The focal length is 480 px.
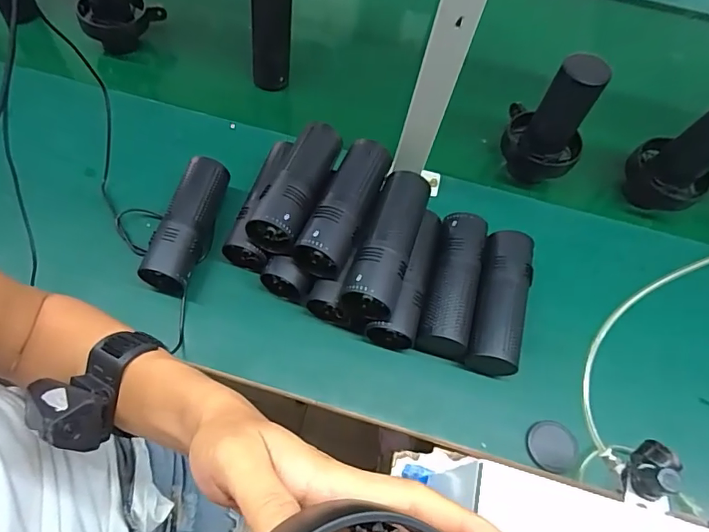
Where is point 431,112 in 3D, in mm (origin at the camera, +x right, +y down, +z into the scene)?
(81, -167, 545)

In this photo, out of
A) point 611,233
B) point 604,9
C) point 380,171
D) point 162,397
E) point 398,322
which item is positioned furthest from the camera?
point 604,9

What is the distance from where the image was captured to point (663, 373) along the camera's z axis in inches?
23.00

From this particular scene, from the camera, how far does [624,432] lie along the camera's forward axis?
0.54 m

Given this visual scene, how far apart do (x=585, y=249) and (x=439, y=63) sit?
1.081 feet

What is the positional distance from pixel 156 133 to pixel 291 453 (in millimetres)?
606

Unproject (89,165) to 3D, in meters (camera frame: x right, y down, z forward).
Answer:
(-0.356, -0.134, 0.619)

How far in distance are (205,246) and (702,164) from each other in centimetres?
61.1

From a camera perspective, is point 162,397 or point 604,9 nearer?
point 162,397

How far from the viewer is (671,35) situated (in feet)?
3.17

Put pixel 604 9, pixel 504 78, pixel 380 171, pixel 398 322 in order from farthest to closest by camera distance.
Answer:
1. pixel 604 9
2. pixel 504 78
3. pixel 380 171
4. pixel 398 322

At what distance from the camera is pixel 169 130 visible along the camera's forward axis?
2.240 feet

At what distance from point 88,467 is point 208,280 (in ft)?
0.81

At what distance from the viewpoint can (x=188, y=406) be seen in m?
0.26

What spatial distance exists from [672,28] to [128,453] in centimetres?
112.3

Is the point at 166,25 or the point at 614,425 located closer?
the point at 614,425

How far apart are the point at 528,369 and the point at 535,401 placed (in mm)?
34

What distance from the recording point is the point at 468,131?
0.73 metres

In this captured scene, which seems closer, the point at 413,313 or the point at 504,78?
the point at 413,313

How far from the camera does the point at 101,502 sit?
361 mm

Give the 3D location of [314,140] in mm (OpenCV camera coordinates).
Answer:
(-49, -145, 565)

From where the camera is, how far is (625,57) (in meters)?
1.01

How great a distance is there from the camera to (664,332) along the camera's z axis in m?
0.60
